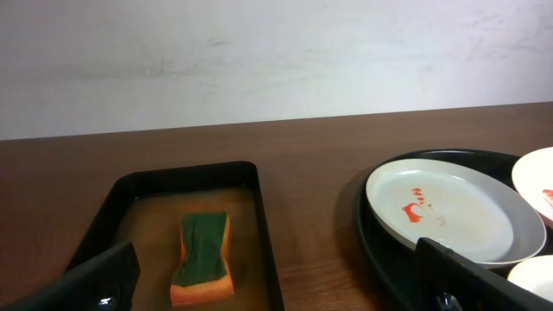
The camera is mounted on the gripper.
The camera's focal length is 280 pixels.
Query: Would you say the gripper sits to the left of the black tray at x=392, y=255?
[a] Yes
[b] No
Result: a
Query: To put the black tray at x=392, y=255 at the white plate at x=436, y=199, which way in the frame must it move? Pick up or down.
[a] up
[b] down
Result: a
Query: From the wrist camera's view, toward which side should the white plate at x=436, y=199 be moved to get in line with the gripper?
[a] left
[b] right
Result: a
